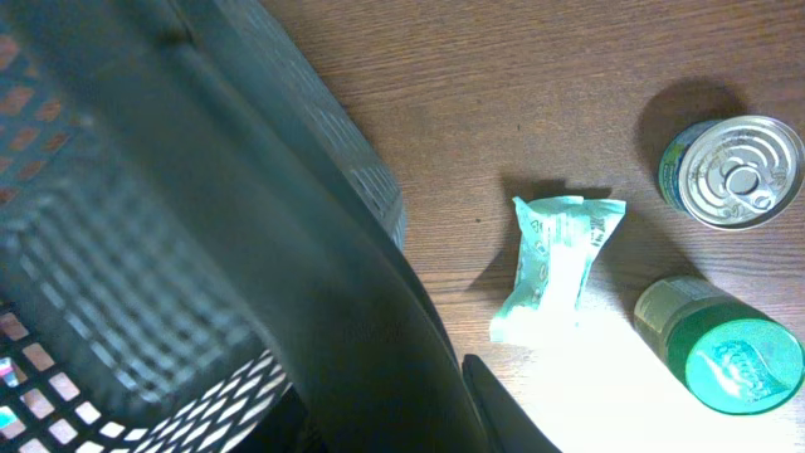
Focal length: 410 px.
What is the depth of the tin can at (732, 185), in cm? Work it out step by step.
Real span ≈ 7.4 cm
Edge pixels: (732, 118), (732, 229)
Span in the image = 229 - 118 = 111 px
Depth = focal length × real span / span in the image = 410 × 7.4 / 111 = 27.3 cm
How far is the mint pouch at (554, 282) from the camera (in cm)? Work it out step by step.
Real span ≈ 10.9 cm
Edge pixels: (544, 340), (570, 197)
Span in the image = √((570 - 544)² + (340 - 197)²) = 145 px
Depth = focal length × real span / span in the image = 410 × 10.9 / 145 = 30.8 cm
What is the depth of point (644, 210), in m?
0.310
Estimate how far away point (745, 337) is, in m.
0.238
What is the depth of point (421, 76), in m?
0.314
